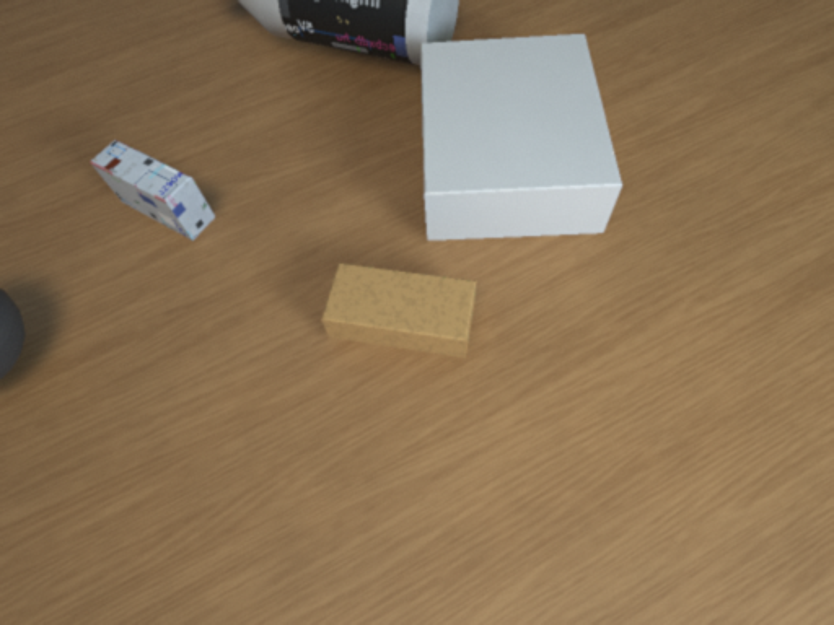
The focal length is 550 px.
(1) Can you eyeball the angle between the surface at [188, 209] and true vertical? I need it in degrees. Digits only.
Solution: 0
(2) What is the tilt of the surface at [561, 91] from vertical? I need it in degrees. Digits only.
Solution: 90
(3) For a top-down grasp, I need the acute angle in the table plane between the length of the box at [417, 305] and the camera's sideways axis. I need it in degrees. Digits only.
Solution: 11
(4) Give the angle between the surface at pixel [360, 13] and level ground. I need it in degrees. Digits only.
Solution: 68
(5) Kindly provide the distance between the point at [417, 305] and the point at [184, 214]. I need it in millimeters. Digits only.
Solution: 152
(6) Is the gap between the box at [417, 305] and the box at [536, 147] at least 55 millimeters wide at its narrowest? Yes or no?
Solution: no
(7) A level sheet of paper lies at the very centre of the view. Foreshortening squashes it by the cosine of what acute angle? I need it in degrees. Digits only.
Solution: 29
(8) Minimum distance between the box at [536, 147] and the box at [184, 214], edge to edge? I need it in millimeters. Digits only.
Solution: 133
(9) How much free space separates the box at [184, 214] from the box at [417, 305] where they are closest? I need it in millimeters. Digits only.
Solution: 100
